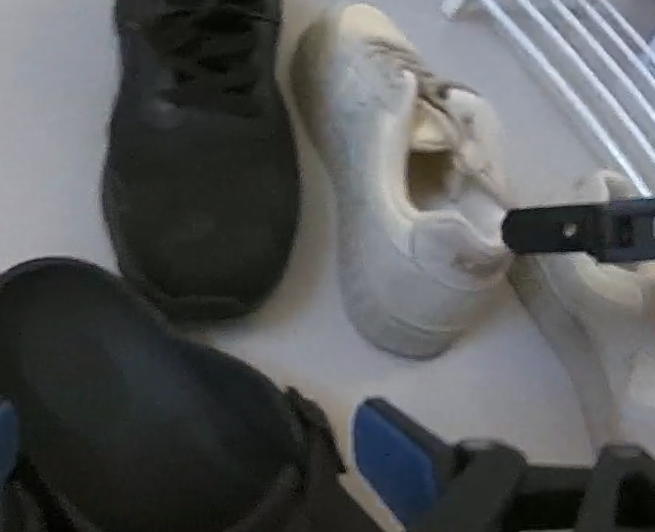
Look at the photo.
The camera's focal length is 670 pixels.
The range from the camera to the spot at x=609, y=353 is 364 mm.
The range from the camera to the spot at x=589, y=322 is 371 mm.
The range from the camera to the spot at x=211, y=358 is 263 mm.
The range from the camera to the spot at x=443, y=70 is 530 mm.
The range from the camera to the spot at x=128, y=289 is 282 mm.
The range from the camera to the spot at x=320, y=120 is 407 mm.
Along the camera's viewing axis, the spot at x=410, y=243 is 313 mm out.
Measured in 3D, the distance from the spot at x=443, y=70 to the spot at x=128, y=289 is 354 mm.
